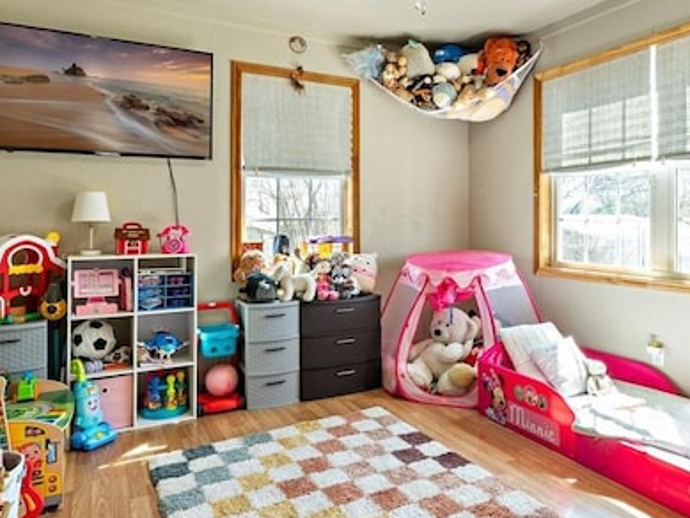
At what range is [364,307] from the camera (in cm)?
371

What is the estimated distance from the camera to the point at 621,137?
308 cm

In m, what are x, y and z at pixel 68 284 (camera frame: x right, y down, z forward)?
(-1.53, 0.13, 3.06)

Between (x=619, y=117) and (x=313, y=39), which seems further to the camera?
(x=313, y=39)

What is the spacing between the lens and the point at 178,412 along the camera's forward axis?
338cm

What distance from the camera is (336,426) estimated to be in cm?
310

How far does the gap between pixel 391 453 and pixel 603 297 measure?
5.63 feet

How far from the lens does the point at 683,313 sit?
2.80 m

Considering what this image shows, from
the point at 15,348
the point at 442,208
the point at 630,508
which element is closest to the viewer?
the point at 630,508

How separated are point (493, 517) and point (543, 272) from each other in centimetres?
206

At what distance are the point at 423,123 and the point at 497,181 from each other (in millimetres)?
794

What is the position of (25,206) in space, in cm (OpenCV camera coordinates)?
(-186, -32, 321)

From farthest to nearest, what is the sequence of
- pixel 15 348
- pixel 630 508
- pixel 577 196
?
pixel 577 196 → pixel 15 348 → pixel 630 508

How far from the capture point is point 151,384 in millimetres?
3364

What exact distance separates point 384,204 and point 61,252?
2.24 metres

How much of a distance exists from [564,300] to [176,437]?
8.64 ft

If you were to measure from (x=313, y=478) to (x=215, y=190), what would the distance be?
6.54 ft

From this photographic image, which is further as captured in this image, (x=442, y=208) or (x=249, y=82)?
(x=442, y=208)

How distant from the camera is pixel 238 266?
3678 millimetres

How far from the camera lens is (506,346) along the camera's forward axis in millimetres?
3132

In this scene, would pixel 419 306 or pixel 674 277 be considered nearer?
pixel 674 277

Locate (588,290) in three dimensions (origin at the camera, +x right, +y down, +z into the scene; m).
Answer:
(1.64, 0.20, 3.39)

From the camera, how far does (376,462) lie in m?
2.64
